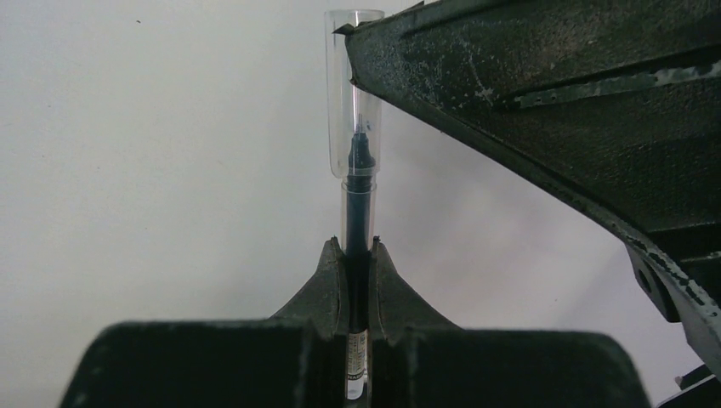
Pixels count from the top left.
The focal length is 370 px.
What depth does the camera see point 551,298 at? [centimetres]
51.8 centimetres from the camera.

What depth does the camera see point 482,249 at? [centimetres]
33.9 centimetres from the camera.

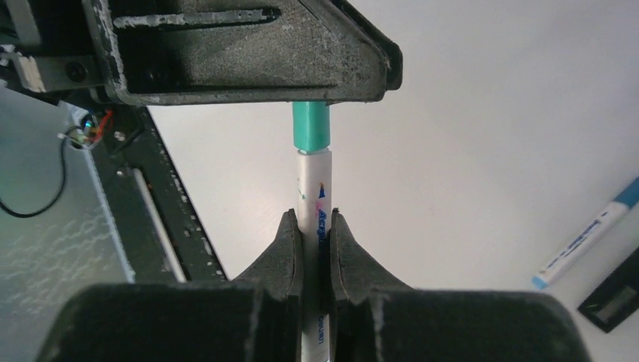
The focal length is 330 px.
What depth does the camera see point 566,119 at? [centimetres]
28.8 centimetres from the camera.

What depth does the camera see point 414,250 at? [centimetres]
31.3 centimetres from the camera.

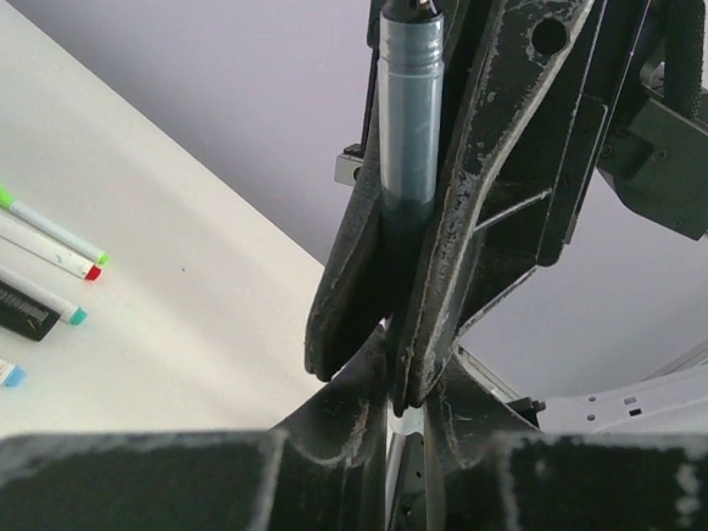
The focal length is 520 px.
What depth does the camera see point 680,406 at? [centimetres]
32.3 centimetres from the camera.

What depth does the camera see point 247,165 at? [centimetres]
65.7 centimetres from the camera.

